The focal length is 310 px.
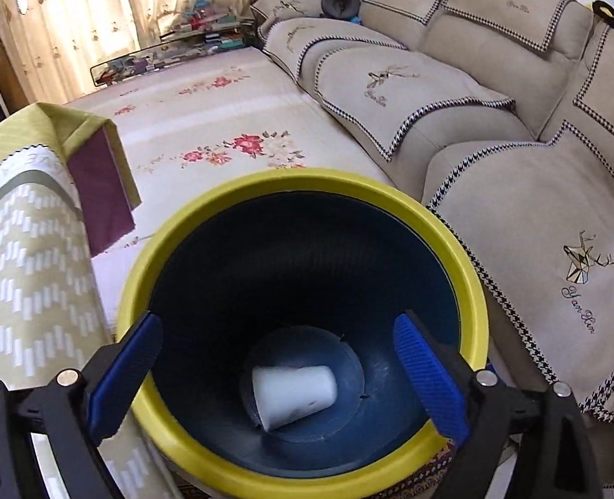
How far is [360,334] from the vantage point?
11.17 inches

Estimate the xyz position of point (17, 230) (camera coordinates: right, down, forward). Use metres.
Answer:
(-0.205, -0.010, 0.143)

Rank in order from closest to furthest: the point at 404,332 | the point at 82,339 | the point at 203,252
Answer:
1. the point at 404,332
2. the point at 82,339
3. the point at 203,252

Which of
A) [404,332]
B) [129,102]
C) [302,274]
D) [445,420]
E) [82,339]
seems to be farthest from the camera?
[129,102]

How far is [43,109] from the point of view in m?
0.251

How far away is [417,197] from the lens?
0.804 m

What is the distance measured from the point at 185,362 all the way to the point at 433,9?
1.649 meters

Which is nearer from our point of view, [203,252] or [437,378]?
[437,378]

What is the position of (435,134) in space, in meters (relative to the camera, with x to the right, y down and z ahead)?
(0.340, -0.291, 0.700)

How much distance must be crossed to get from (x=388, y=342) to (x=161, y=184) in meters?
0.938

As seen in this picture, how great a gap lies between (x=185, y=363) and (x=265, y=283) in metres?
0.108

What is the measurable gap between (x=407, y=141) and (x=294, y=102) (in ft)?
2.402

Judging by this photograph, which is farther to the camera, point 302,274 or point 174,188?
point 174,188

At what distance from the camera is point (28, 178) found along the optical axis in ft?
0.582

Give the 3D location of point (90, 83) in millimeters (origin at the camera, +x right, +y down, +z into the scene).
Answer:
(-1823, -1416, 1828)

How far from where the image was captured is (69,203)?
0.709ft

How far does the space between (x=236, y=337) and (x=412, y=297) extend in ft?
0.532

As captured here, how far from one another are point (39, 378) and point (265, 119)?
125.1 centimetres

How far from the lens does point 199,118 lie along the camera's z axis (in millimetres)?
1214

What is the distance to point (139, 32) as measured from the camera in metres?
1.800

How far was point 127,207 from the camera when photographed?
0.489m

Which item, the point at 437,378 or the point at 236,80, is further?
the point at 236,80

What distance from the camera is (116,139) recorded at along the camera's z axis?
0.396 m
